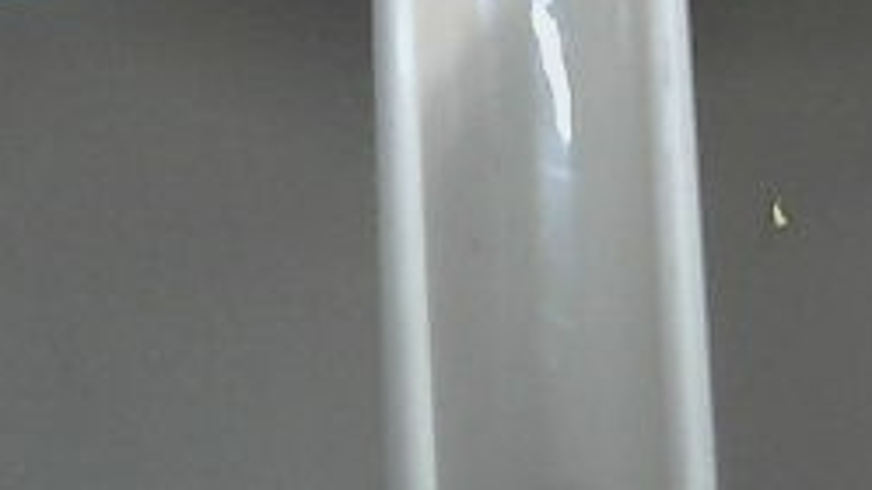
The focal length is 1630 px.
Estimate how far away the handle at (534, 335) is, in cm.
14.7
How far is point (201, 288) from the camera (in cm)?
24.0
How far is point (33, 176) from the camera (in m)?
0.24
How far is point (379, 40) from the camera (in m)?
0.15
